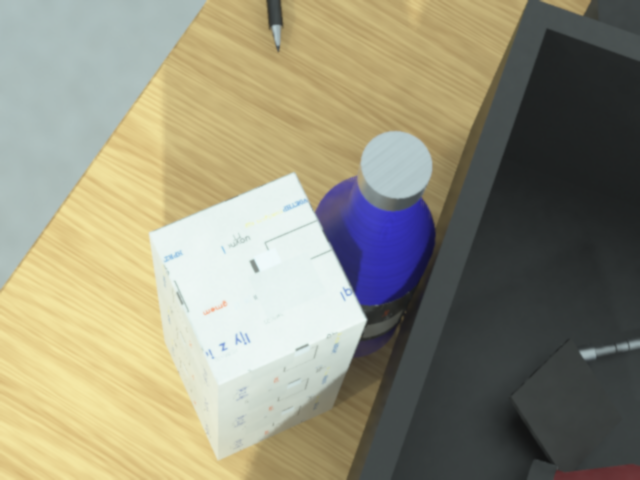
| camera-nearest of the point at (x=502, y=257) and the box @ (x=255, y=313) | the box @ (x=255, y=313) |
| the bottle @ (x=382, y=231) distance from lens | 64.6 cm |
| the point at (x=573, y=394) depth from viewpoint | 80.0 cm |
